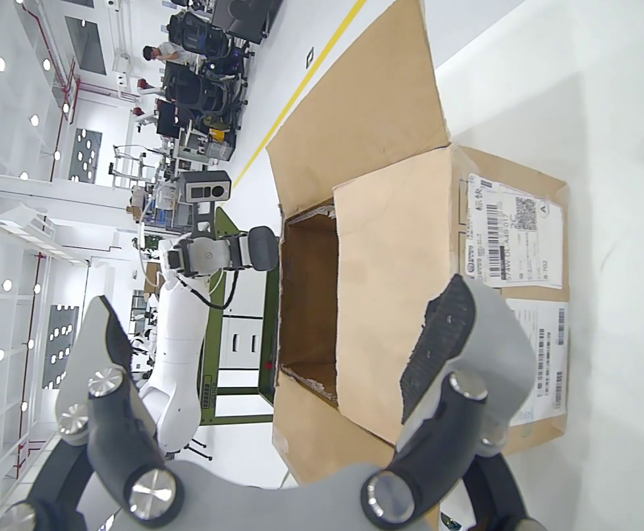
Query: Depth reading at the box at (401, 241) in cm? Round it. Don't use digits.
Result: twenty-six centimetres
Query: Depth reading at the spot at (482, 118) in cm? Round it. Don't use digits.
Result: thirty-nine centimetres
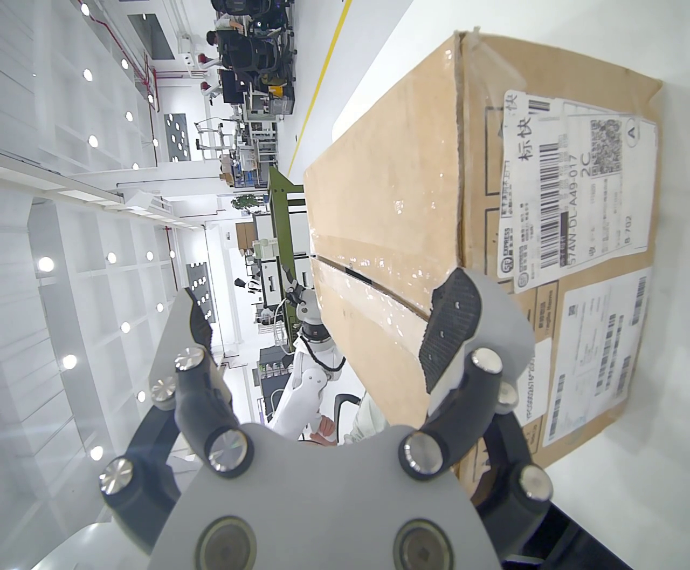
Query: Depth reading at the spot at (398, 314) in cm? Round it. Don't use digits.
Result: sixteen centimetres
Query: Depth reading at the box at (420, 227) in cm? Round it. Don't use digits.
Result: twelve centimetres
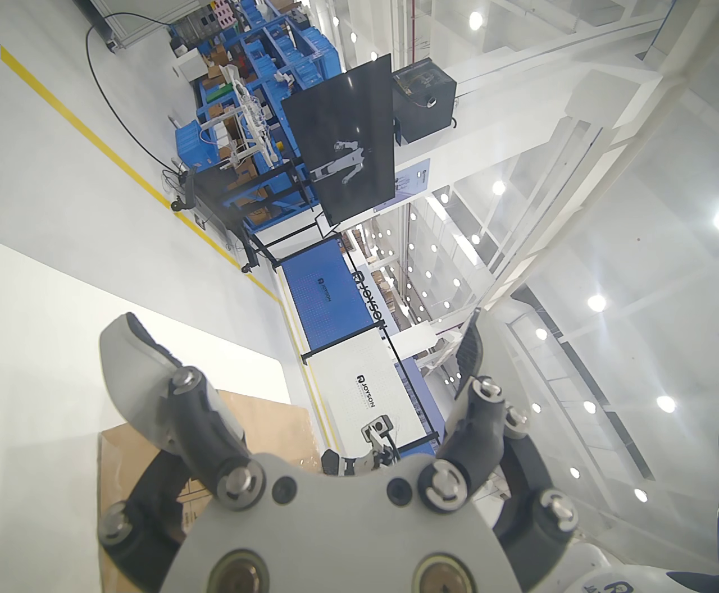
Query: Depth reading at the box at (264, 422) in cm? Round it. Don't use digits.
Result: thirty-six centimetres
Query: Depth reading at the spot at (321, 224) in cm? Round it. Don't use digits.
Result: three hundred thirty-seven centimetres
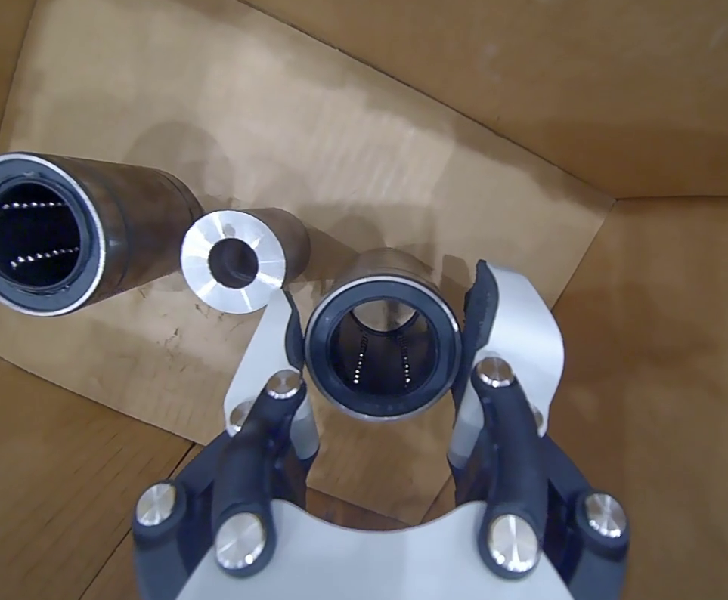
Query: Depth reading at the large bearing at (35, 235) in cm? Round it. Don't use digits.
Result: thirteen centimetres
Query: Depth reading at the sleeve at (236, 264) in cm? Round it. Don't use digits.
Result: fourteen centimetres
